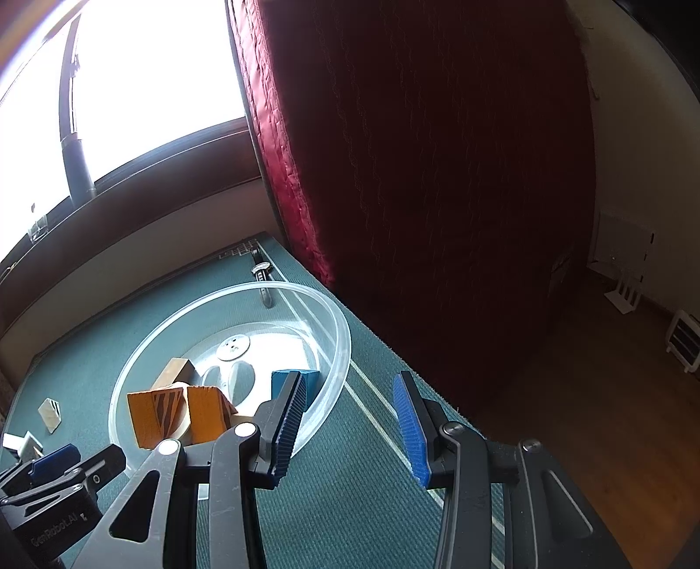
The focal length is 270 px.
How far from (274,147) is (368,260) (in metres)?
0.218

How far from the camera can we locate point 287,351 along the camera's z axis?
0.235m

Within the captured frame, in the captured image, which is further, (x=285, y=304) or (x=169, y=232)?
(x=169, y=232)

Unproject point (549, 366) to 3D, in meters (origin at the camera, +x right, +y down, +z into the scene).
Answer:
(0.742, 0.218, 0.796)

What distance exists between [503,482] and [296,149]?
0.348 meters

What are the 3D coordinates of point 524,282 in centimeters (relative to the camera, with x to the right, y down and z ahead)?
(45.6, -6.7, 60.7)

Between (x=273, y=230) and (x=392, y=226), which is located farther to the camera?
(x=273, y=230)

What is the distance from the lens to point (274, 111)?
0.871 ft

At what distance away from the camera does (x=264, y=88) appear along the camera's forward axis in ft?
0.873

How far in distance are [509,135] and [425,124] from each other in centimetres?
24.0

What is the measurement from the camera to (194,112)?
457 mm

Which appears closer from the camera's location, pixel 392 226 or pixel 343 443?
pixel 343 443

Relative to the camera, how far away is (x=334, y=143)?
287 millimetres

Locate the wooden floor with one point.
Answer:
(590,394)

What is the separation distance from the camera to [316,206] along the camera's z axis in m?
0.320

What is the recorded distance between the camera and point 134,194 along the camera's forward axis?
0.370 metres

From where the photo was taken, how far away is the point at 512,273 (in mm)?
557

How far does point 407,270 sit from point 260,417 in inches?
13.85
